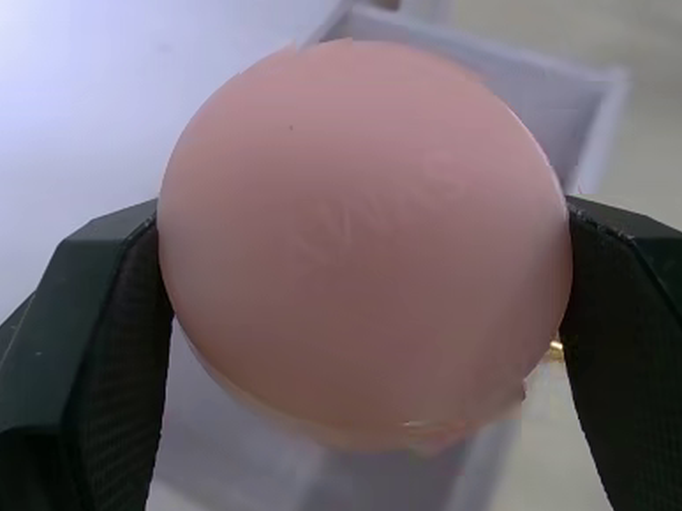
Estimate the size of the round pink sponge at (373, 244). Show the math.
Physical size ≈ 5.4 cm
Edges: (179, 144), (550, 336)
Size in pixels = √((550 − 179)² + (336 − 144)²) = 418 px
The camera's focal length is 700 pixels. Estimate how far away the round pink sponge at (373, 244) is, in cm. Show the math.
Distance from the camera = focal length × physical size ÷ size in pixels = 700 × 5.4 ÷ 418 = 9.0 cm
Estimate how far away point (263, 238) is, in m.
0.086
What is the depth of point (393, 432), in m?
0.080
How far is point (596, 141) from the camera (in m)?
0.174
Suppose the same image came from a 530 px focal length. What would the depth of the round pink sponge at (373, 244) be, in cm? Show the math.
Distance from the camera = focal length × physical size ÷ size in pixels = 530 × 5.4 ÷ 418 = 6.8 cm
